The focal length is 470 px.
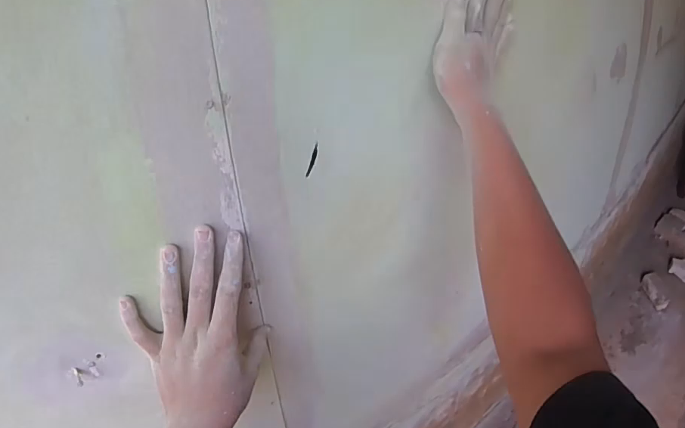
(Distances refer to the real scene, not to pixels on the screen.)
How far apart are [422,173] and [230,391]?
311 mm

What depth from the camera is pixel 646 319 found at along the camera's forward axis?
1.869 meters

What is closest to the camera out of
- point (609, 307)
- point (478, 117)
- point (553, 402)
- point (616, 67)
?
point (553, 402)

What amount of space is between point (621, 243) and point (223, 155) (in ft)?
8.471

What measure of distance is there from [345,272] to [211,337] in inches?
7.47

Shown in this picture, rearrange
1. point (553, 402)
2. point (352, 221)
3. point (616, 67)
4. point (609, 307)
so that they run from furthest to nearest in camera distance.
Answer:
point (609, 307)
point (616, 67)
point (352, 221)
point (553, 402)

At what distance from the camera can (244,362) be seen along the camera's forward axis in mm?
399

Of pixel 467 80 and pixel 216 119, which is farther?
pixel 467 80

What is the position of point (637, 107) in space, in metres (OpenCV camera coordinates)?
(0.923, -0.304, 1.197)

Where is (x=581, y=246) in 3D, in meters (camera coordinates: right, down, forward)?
(0.761, 0.110, 1.333)

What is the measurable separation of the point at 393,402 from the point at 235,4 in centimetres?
72.0

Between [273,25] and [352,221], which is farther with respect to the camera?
[352,221]

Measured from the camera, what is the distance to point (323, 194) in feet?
1.430

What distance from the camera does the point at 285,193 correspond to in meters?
0.406

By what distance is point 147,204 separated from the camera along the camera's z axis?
1.051ft

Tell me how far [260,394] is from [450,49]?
438 millimetres

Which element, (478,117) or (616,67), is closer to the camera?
(478,117)

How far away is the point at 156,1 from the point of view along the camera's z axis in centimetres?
25.4

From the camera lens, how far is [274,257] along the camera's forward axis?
43.2 centimetres

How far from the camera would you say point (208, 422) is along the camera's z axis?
13.82 inches

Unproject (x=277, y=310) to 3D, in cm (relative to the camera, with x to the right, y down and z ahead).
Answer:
(-6.6, 10.0, 47.0)

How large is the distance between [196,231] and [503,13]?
1.328 ft

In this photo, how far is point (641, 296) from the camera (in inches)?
78.95
